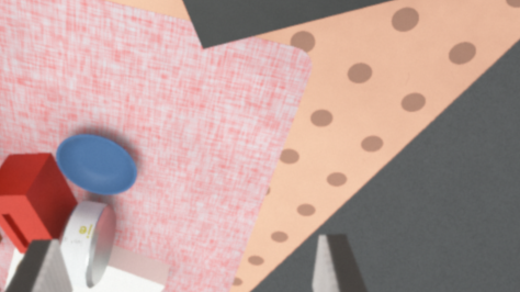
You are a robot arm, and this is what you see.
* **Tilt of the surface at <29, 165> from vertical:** 0°
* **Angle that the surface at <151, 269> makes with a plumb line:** 0°
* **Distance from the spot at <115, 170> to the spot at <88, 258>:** 3 inches
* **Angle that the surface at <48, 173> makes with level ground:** 90°
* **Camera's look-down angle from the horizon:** 49°
